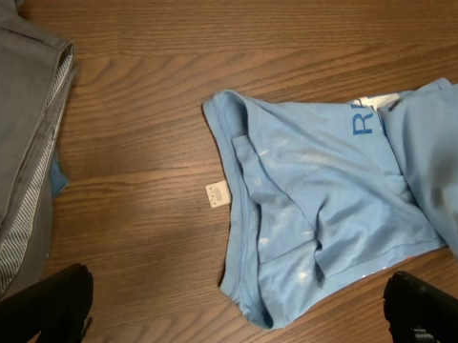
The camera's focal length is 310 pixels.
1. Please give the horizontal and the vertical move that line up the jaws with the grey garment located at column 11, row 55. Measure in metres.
Getting the TCP in line with the grey garment located at column 11, row 55 takes 0.175 metres left and 0.049 metres up.
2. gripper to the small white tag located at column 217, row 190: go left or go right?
To grasp the small white tag located at column 217, row 190, the jaws have to slide left.
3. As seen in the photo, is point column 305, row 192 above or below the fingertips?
Point column 305, row 192 appears above the fingertips in the photo.
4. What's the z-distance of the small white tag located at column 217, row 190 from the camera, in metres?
The small white tag located at column 217, row 190 lies at roughly 0.352 metres from the camera.
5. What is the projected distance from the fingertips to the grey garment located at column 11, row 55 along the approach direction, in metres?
Along the gripper's pointing direction, the grey garment located at column 11, row 55 lies ahead of the fingertips by 0.180 metres.
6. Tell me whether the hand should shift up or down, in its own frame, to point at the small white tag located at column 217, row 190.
For pointing at the small white tag located at column 217, row 190, the required vertical shift in the tool frame is down.
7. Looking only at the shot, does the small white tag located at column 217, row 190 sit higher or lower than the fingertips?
The small white tag located at column 217, row 190 is higher in the shot.
